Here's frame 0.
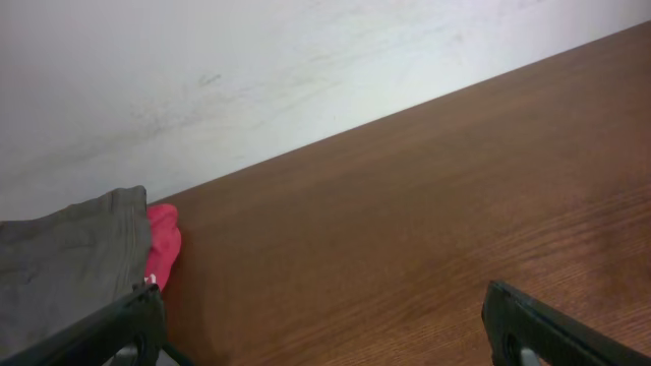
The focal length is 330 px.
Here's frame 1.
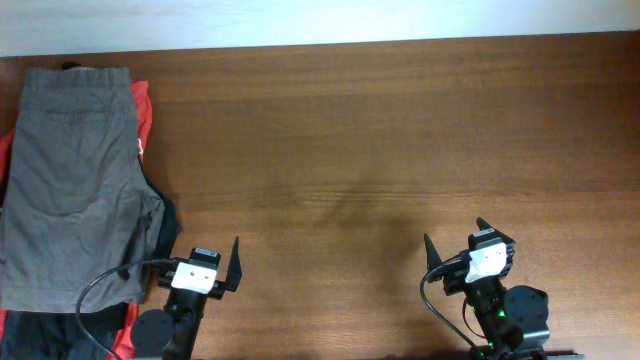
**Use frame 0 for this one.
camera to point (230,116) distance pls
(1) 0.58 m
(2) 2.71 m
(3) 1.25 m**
(1)

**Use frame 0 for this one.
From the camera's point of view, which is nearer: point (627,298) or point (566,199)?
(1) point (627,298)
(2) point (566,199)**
(1)

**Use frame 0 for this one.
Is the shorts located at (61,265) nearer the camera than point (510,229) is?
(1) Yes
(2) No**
(2)

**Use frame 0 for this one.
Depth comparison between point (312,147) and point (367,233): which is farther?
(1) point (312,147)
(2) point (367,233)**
(1)

